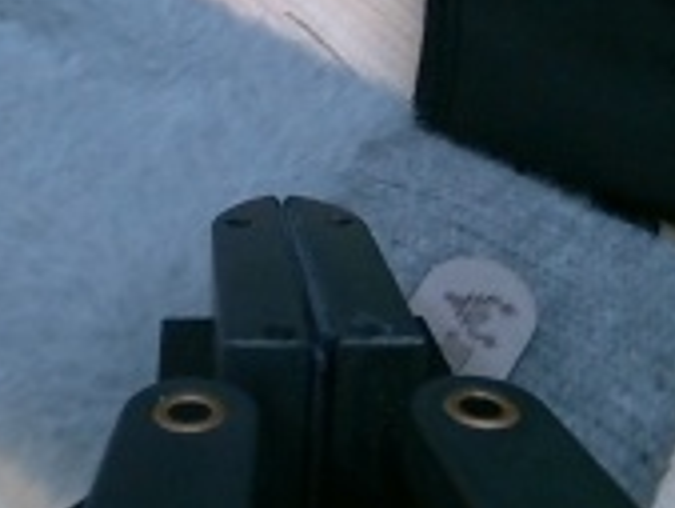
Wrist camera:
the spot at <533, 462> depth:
0.07 metres
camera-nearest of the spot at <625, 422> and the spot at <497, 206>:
the spot at <625, 422>
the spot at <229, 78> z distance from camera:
0.17 metres
